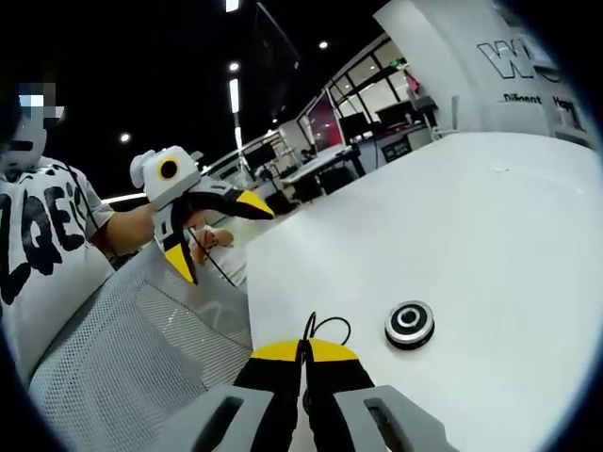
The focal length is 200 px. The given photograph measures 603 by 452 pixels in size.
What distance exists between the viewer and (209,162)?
14.387 feet

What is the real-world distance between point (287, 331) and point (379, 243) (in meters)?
0.180

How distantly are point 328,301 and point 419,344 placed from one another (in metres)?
0.125

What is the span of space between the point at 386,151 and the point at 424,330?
81.13 inches

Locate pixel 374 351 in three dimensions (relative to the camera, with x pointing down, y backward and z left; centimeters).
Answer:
(9.7, -14.4, -6.1)

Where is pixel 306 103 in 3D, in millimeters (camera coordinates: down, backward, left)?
(-3238, -3896, -76)

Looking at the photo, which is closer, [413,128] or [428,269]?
[428,269]

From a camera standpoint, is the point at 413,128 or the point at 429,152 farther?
the point at 413,128

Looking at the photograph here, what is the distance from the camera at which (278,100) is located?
10.679 ft

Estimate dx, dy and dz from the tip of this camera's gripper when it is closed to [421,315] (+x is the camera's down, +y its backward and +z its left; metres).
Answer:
(0.000, -0.006, -0.091)

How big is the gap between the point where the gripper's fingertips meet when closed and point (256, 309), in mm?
176

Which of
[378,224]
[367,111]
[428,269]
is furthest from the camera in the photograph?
[367,111]

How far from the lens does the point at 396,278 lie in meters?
0.207

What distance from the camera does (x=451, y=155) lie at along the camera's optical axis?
1.505 ft

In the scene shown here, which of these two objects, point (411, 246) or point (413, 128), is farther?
point (413, 128)

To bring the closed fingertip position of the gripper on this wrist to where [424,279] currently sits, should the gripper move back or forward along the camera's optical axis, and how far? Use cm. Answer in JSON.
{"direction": "forward", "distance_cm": 5.7}

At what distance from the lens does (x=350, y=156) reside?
28.33 inches

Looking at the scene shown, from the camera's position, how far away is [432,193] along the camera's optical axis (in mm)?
328

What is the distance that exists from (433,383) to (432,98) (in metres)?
2.484

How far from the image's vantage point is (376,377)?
122 mm

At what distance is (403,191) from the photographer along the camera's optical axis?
398mm

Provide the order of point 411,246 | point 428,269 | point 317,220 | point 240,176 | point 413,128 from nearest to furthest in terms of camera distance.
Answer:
point 428,269 < point 411,246 < point 317,220 < point 413,128 < point 240,176

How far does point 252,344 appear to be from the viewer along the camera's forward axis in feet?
0.715

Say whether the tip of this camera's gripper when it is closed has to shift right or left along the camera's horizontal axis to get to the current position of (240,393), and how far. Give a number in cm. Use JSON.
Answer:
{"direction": "left", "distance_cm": 2.5}

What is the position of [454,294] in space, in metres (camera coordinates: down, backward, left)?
(0.052, -0.144, -0.145)

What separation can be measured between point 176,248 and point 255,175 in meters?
3.564

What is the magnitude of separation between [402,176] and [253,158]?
3134 mm
